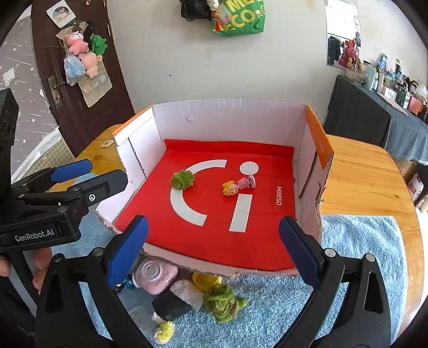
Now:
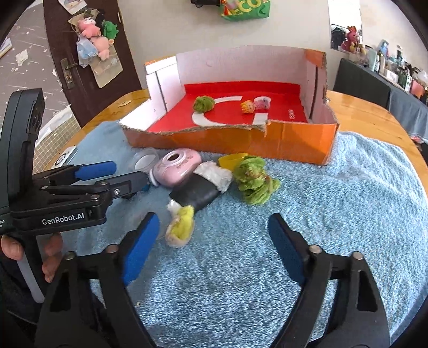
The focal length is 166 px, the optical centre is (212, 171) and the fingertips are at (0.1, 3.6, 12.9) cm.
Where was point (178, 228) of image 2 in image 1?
[162, 335]
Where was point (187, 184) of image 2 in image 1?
[166, 301]
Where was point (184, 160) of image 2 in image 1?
[161, 277]
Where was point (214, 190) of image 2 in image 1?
[189, 306]
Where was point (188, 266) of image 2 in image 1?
out of view
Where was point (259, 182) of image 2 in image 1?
[224, 315]
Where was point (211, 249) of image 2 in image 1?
[188, 343]
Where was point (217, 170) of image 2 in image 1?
[190, 294]
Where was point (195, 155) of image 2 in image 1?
[170, 270]
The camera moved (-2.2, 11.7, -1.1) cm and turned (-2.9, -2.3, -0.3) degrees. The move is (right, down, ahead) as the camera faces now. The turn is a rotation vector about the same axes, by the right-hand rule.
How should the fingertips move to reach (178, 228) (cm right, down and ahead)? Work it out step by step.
Same point in image 1: (162, 335)
Lens distortion: too large to triangulate
Depth by eye: about 11.8 cm
Right of the camera: about -2.6 cm
Down from the camera: about 4.3 cm
From the fingertips = (right, down, depth) - fingertips = (-2.6, 4.3, 11.8) - (0.1, 3.6, 12.9) = (-2.7, 0.7, -1.1) cm
If I closed now, would that point be between the fingertips? maybe
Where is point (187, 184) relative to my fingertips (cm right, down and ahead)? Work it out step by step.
Same point in image 1: (166, 301)
Lens distortion: too large to triangulate
Depth by eye: about 14.8 cm
Right of the camera = (x - centre x) * depth / focal length = (187 - 212) * 14.8 / 166 = -2.2 cm
Down from the camera = (y - centre y) * depth / focal length = (184 - 171) * 14.8 / 166 = 1.2 cm
From the fingertips = (right, down, depth) - fingertips = (-2.2, 1.2, 14.8) - (0.1, 3.6, 12.9) = (-2.3, -2.4, 1.9) cm
If I closed now, would that point be between the fingertips? no
